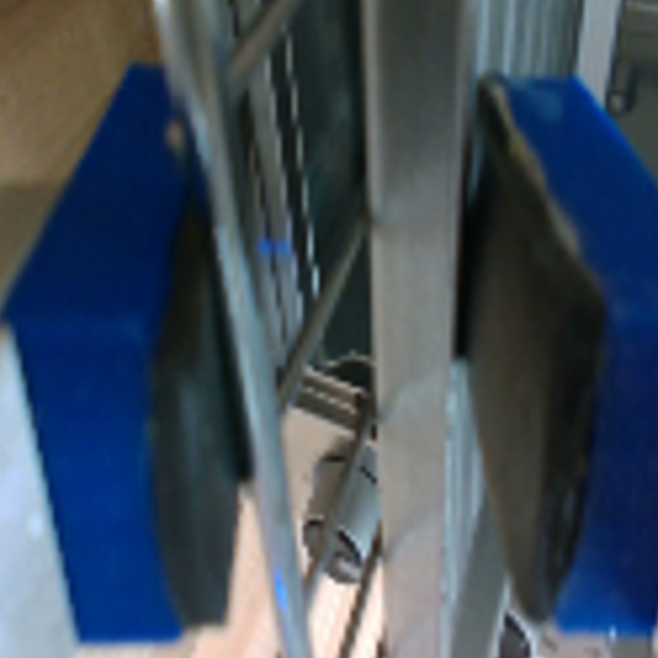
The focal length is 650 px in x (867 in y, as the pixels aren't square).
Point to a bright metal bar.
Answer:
(411, 262)

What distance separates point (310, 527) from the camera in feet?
0.86

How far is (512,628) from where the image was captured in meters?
0.23

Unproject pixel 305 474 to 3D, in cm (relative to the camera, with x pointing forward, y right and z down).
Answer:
(27.7, -1.0, 4.6)

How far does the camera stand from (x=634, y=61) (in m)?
0.33

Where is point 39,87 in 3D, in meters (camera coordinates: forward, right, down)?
(0.182, -0.079, -0.050)

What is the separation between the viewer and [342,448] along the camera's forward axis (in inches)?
10.38

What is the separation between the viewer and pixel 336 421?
10.33 inches

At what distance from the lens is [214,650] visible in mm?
302

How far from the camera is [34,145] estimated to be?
0.602 ft

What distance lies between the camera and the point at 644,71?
1.082 feet
